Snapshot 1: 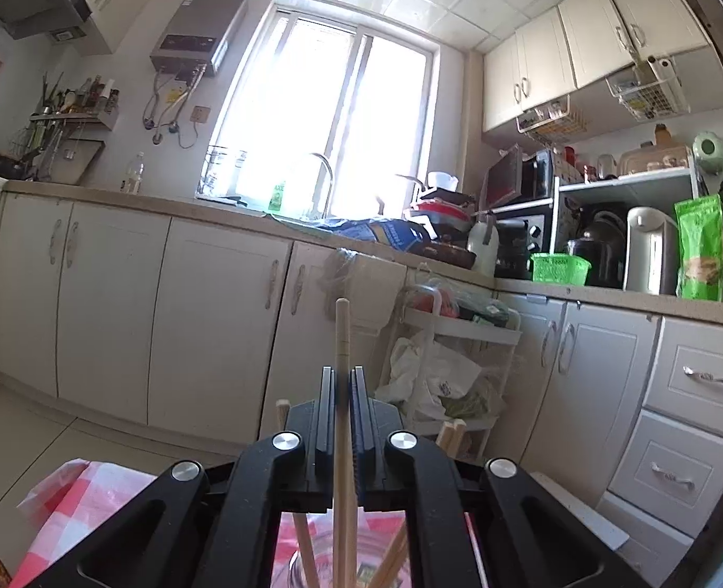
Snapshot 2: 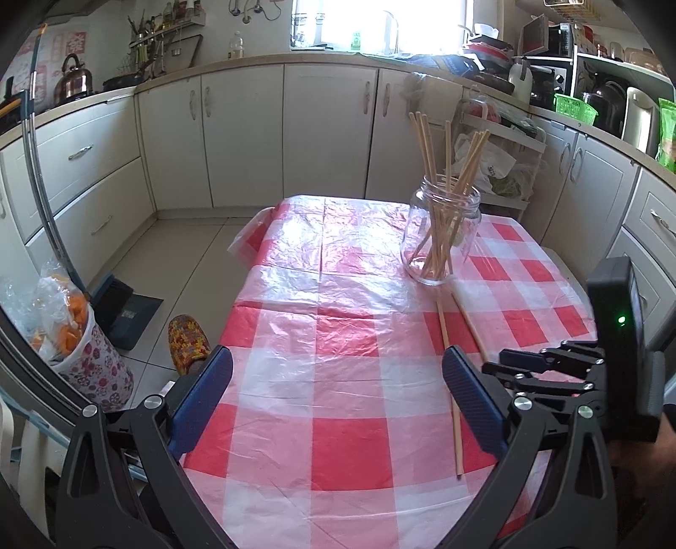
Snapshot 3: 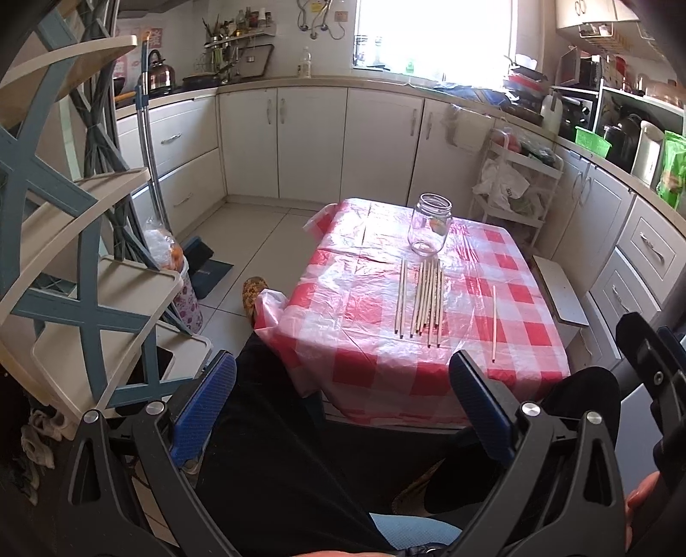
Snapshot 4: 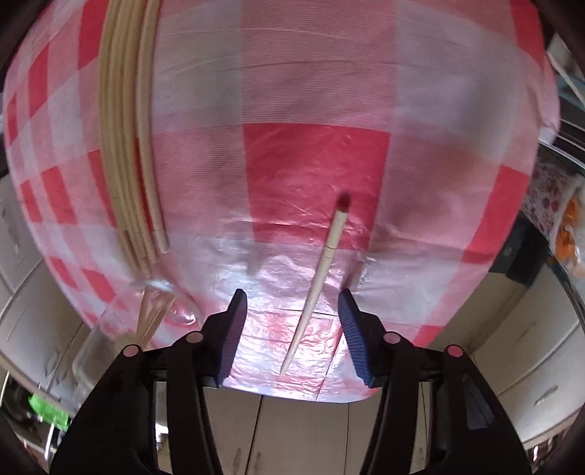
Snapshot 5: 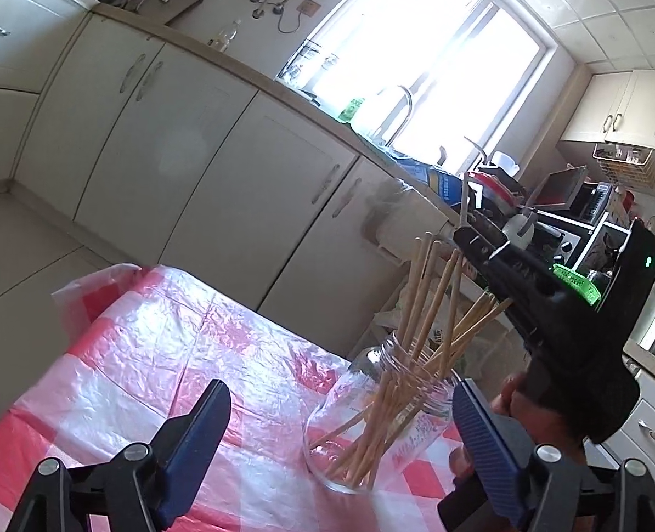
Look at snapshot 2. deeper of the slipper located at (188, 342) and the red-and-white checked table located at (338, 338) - the slipper
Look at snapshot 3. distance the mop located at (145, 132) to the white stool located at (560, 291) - 153.4 centimeters
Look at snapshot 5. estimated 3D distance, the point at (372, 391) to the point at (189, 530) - 14.3 centimeters
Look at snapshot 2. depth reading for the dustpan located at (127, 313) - 64.7 centimeters
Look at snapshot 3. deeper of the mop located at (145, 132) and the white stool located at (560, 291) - the white stool
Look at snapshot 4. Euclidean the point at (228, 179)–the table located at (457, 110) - 11.1 centimeters
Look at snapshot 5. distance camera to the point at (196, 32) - 121.1 centimeters
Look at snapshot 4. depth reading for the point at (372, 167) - 8.9 centimeters
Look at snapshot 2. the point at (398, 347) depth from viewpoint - 22.8 centimeters
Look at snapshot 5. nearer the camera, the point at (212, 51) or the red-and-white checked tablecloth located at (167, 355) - the red-and-white checked tablecloth located at (167, 355)
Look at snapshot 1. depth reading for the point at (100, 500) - 17.0 centimeters
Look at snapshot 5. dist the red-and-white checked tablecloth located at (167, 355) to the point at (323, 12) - 168.0 centimeters
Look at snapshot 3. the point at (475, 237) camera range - 62.6 centimeters
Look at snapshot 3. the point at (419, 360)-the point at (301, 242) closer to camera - the point at (419, 360)
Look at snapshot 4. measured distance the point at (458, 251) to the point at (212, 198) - 14.2 centimeters
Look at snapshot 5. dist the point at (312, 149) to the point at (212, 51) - 45.8 centimeters
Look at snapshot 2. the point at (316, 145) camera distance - 99.4 centimeters
